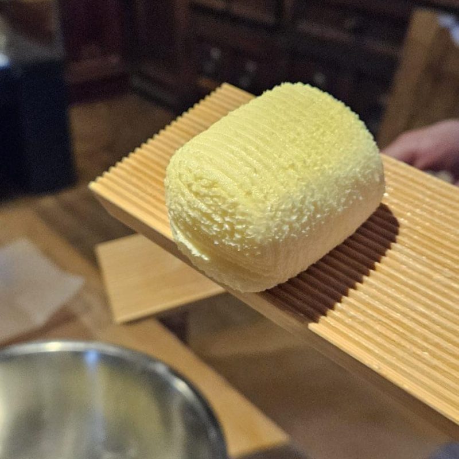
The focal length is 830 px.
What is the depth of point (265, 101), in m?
0.299
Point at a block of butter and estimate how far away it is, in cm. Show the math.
Pixel: (273, 186)
Edges: (180, 248), (364, 126)
Span in the image = √((364 − 180)² + (248 − 126)²) = 221 px
True span ≈ 7.5 cm
Depth = focal length × true span / span in the image = 830 × 7.5 / 221 = 28.2 cm
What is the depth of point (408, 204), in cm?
31.3
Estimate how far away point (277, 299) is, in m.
0.288
